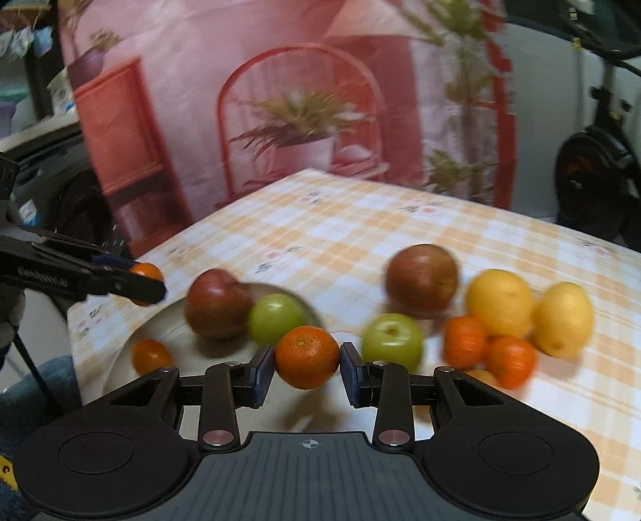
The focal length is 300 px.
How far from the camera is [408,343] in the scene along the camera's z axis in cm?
18.1

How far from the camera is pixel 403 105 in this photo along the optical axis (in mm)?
654

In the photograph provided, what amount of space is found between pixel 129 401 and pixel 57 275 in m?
0.115

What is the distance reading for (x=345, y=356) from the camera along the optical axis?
5.08 inches

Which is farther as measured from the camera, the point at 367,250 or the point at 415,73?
the point at 415,73

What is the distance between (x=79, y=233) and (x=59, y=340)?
40.5 centimetres

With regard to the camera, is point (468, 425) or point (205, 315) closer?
point (468, 425)

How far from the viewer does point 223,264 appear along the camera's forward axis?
0.383 metres

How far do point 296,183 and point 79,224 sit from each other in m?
0.891

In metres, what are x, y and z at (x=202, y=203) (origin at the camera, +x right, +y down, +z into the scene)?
(-0.266, -0.193, 0.705)

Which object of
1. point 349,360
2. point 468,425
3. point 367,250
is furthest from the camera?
point 367,250

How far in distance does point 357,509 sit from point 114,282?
196mm

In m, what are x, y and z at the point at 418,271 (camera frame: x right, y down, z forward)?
(0.085, -0.007, 0.218)

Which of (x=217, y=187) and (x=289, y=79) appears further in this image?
(x=217, y=187)

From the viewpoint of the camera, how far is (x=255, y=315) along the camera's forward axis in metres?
0.222

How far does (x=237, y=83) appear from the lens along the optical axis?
0.561 metres

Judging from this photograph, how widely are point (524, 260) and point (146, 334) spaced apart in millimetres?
410

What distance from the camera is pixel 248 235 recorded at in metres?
0.436

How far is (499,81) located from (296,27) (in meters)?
0.623

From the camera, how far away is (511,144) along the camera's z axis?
2.403 feet

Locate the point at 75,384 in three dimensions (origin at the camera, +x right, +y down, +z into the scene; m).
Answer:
(-0.266, 0.119, 0.251)

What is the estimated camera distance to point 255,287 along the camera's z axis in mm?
282

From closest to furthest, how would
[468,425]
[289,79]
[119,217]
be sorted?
[468,425], [289,79], [119,217]
